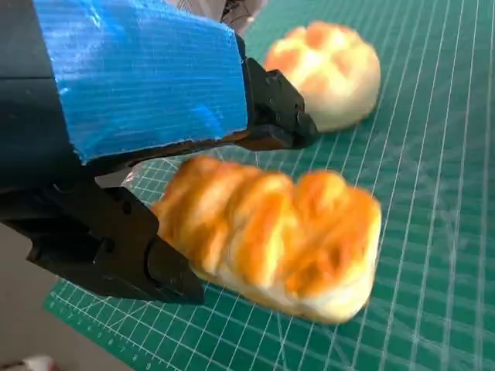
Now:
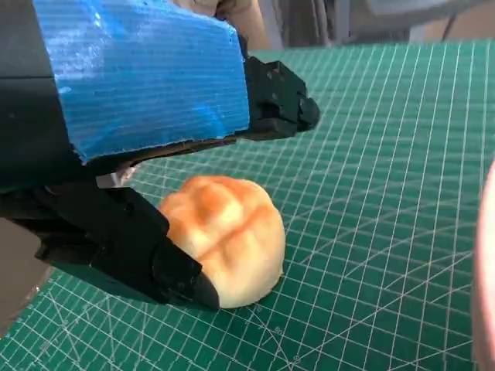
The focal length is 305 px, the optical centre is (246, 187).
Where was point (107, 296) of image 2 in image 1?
hidden
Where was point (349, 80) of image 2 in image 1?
out of view
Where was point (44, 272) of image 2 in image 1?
hidden
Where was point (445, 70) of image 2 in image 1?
out of view
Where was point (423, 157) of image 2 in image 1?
out of view
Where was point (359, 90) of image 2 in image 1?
out of view
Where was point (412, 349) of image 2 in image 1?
out of view
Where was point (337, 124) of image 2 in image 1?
out of view
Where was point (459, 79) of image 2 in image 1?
out of view
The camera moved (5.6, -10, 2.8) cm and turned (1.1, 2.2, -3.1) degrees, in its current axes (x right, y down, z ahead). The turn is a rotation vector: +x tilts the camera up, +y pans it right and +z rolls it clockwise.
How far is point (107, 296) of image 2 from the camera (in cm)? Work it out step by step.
In image 1: hidden, so can't triangulate
Estimated depth: about 19.4 cm
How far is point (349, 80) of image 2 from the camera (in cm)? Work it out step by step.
In image 1: out of view, so can't triangulate
Estimated depth: about 26.4 cm
